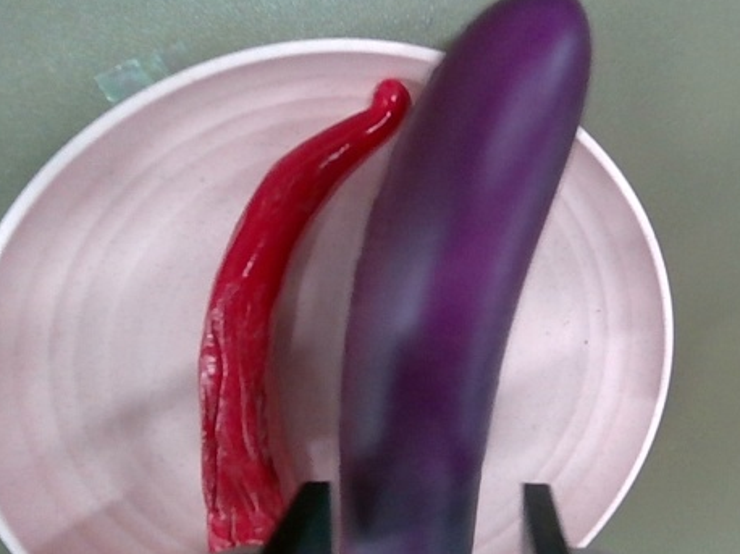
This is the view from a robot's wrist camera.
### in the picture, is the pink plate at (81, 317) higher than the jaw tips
yes

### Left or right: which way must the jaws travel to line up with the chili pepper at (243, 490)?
left

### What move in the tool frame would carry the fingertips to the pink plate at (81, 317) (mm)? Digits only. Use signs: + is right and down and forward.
[-94, -51, 9]

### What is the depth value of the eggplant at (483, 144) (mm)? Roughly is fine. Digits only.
160

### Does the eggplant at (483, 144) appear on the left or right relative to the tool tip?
right

